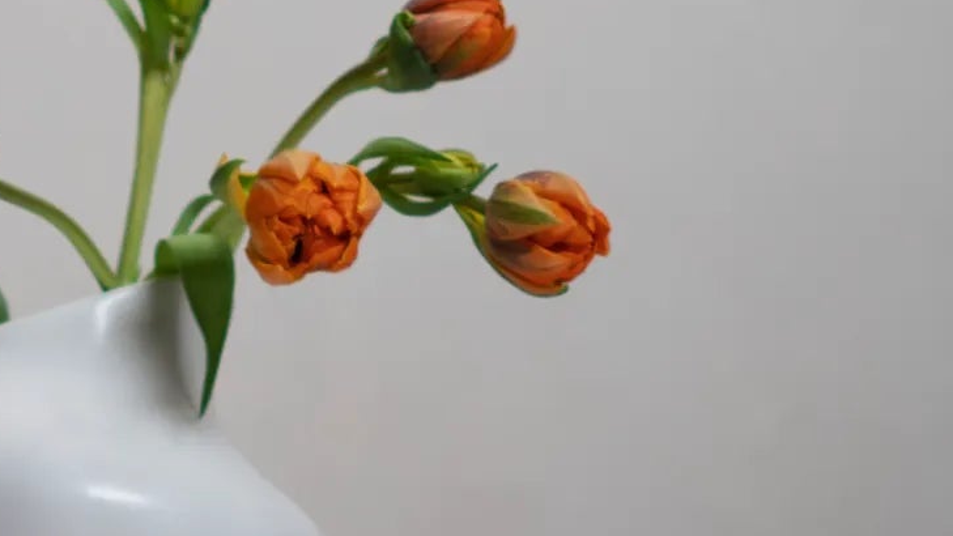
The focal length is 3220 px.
In this image, the depth of the green stem at pixel (145, 160) is roughly 4.7 ft.
